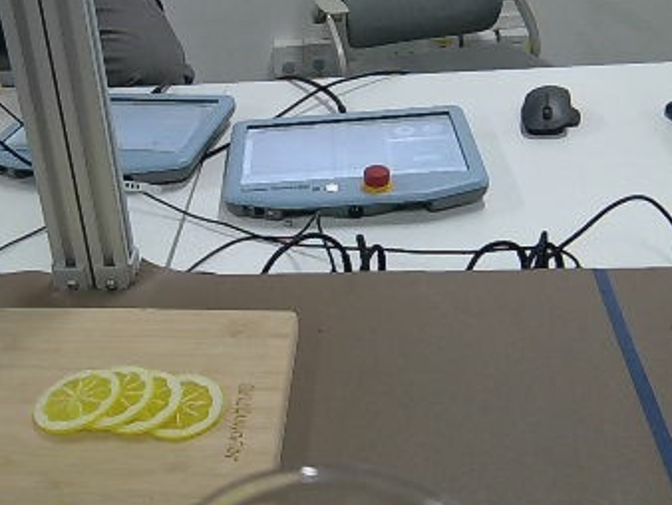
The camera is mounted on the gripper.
* **depth at the surface at (354,48):** 230.1 cm
* **the surface at (227,241) distance from lens:** 100.2 cm
* **3D distance between the surface at (649,233) and the surface at (446,388):** 44.6 cm
* **range to the surface at (649,233):** 99.0 cm
* **deeper object, the surface at (446,388) vs the surface at (307,30):** the surface at (307,30)
* **the surface at (426,191) depth value:** 102.0 cm
* **camera-to-surface at (177,295) distance:** 72.1 cm
